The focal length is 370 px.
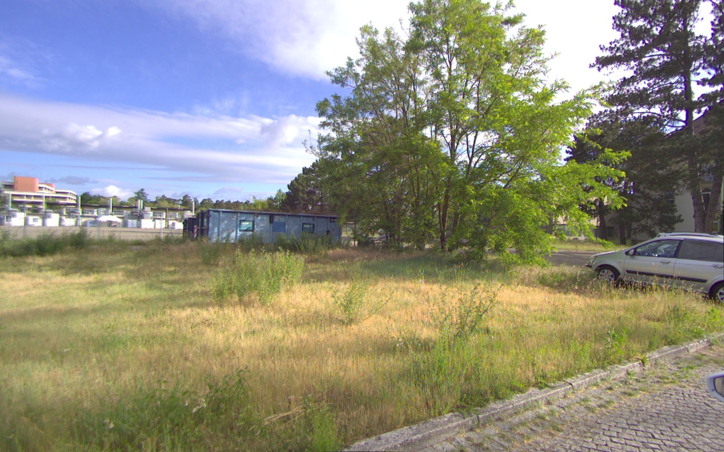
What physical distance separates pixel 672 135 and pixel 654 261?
807 inches

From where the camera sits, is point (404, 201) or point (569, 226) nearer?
point (569, 226)

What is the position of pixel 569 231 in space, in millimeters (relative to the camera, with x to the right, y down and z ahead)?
(5983, 81, 10851)

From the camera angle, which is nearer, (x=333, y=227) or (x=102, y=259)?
(x=102, y=259)

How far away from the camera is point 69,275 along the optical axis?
930 centimetres

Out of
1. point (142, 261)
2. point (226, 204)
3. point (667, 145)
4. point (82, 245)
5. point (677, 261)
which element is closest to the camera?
point (677, 261)

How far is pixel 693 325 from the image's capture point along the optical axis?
5924mm

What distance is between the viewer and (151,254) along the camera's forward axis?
12759mm

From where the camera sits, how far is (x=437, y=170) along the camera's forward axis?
1079cm

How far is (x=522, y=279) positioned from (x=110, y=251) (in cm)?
1324

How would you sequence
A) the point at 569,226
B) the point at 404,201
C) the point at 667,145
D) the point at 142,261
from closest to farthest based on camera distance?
the point at 569,226
the point at 142,261
the point at 404,201
the point at 667,145

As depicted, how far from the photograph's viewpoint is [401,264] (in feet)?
37.4

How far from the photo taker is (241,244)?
15665mm

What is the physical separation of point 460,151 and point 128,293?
12.2 metres

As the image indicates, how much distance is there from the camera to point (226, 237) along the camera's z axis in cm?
1465

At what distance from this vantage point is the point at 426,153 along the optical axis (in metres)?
10.5

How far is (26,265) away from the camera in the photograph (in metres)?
10.4

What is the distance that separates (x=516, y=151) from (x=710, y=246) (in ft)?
16.0

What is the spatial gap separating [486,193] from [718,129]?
69.2 feet

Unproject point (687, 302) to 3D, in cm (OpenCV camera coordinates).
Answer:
(613, 135, 706)

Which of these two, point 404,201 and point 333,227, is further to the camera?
point 333,227

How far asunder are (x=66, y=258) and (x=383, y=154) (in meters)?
10.4

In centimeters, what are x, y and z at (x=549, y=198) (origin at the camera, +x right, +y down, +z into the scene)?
(570, -90, 1144)
